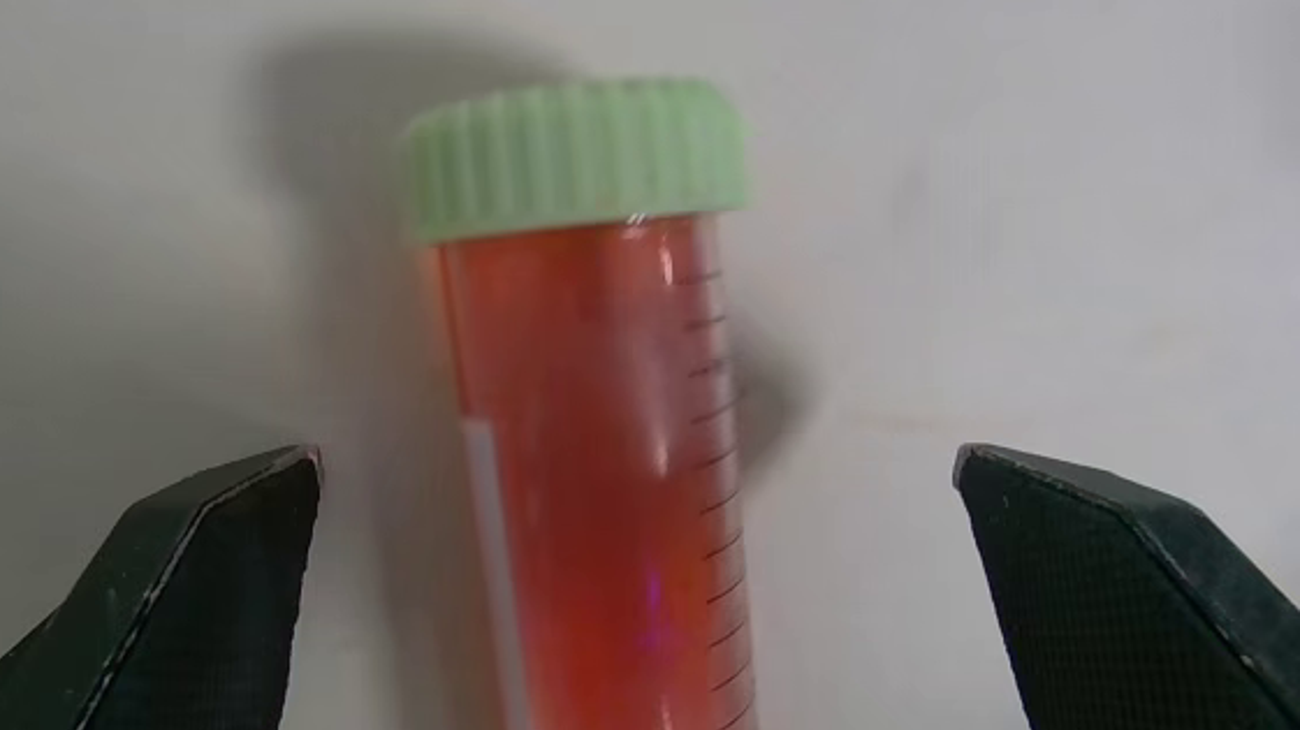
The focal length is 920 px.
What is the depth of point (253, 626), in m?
0.081
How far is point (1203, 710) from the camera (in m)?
0.063
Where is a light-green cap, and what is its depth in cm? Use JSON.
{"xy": [566, 154], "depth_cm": 8.9}
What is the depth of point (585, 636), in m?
0.100
